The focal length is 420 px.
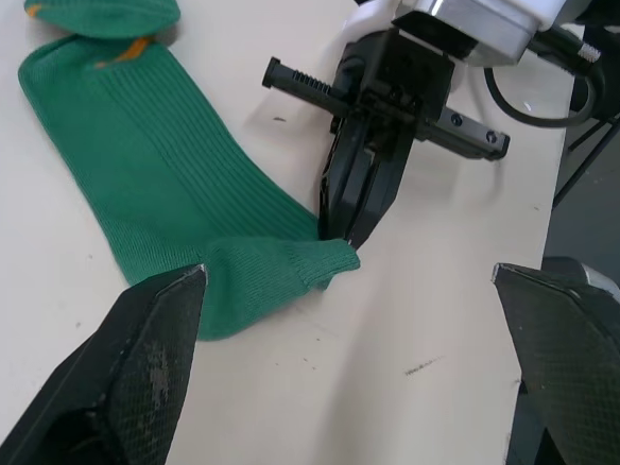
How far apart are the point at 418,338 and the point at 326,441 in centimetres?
6.3

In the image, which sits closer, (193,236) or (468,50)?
(468,50)

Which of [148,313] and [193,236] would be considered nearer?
[148,313]

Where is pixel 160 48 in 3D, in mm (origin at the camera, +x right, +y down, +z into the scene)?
(-83, -103, 233)

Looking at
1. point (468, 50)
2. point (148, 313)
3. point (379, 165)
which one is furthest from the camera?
point (379, 165)

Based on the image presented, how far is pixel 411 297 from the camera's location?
0.208 meters

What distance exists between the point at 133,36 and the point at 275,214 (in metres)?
0.126

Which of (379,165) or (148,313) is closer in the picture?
(148,313)

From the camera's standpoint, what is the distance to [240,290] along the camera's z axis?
0.165 meters

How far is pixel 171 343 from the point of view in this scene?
7.6 cm

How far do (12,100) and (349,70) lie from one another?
0.169m

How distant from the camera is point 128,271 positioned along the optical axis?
18.2 cm

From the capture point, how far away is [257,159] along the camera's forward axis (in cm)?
22.2

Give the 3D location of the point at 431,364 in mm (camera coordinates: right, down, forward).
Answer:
(57, 62, 196)

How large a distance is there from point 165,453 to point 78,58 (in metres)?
0.217

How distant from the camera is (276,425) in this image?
17.4 cm

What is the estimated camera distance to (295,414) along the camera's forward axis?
0.177 meters

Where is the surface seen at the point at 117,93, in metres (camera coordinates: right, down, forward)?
(-0.100, -0.072, 0.218)

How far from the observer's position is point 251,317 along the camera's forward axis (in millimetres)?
166

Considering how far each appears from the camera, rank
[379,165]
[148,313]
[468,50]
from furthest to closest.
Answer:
[379,165]
[468,50]
[148,313]

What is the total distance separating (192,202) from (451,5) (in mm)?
138

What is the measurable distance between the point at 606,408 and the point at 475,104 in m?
0.250

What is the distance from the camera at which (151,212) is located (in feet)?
0.643
